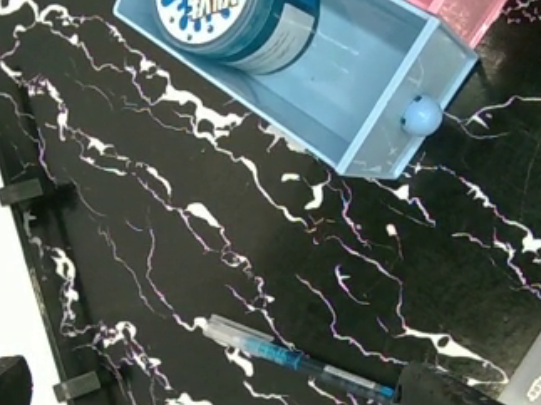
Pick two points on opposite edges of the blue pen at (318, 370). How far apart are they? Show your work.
Real size: about 12.4 cm
Edge pixels: (206, 324), (392, 401)
Size in the image = sqrt((392 - 206)^2 + (401 - 324)^2) = 201 px
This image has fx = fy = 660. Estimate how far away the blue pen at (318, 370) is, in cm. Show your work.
Depth = focal length * real size / size in the image = 660 * 12.4 / 201 = 40.7 cm
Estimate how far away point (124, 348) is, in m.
0.46
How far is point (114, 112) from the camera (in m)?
0.45
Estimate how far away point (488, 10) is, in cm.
31.6
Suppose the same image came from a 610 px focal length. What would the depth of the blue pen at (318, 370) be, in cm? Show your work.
Depth = focal length * real size / size in the image = 610 * 12.4 / 201 = 37.6 cm
